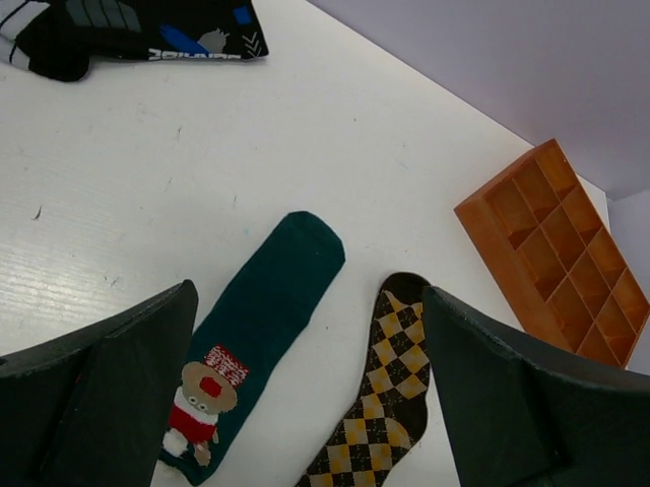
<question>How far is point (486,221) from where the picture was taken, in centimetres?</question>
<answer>53.5 cm</answer>
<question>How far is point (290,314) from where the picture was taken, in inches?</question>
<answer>15.6 in</answer>
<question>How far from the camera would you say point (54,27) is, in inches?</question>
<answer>13.5 in</answer>
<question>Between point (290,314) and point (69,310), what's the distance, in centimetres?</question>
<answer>18.9 cm</answer>
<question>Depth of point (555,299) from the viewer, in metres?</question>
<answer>0.590 m</answer>
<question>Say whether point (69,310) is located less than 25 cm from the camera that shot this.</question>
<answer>No</answer>
